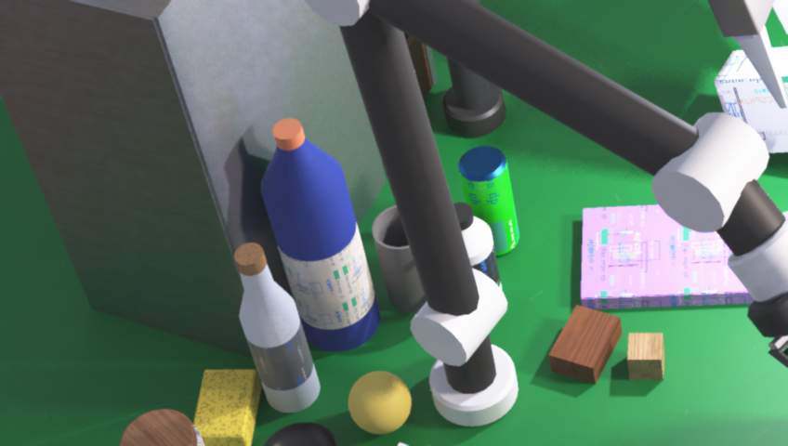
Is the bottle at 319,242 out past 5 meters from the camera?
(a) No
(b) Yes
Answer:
a
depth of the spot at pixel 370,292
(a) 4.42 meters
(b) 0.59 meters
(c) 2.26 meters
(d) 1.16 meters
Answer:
c
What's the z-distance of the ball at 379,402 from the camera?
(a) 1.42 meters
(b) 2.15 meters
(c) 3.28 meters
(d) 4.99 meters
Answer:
b
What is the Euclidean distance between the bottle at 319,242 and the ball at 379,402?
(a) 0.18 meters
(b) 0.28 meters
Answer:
a
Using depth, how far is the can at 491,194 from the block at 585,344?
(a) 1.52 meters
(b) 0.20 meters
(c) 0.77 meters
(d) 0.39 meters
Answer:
b
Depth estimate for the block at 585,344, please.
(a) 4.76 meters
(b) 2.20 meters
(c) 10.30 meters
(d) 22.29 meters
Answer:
b
